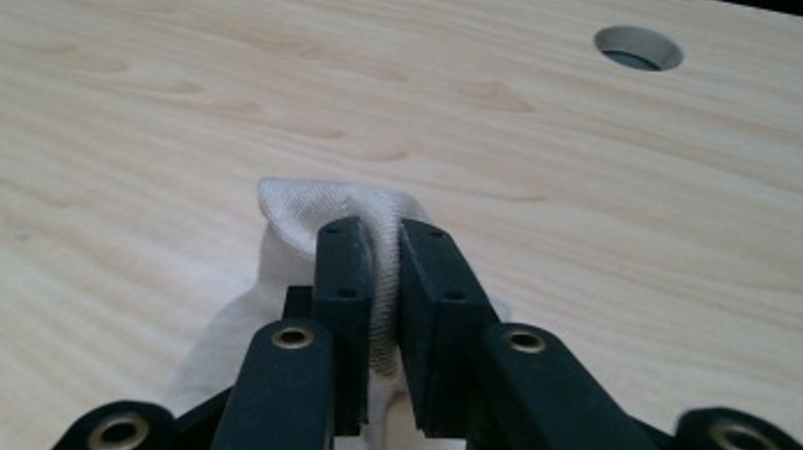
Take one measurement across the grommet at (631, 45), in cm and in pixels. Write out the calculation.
Real span ≈ 4.9 cm
Opposite edges: (597, 34), (680, 62)
Apparent span = √((680 − 597)² + (62 − 34)²) = 88 px
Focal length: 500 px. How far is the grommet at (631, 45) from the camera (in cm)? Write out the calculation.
Depth = focal length × real span / apparent span = 500 × 4.9 / 88 = 27.8 cm
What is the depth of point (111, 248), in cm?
20.0
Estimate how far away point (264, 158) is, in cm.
23.2
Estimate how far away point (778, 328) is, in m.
0.179
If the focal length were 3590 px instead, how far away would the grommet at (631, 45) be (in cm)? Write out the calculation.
Depth = focal length × real span / apparent span = 3590 × 4.9 / 88 = 199.9 cm
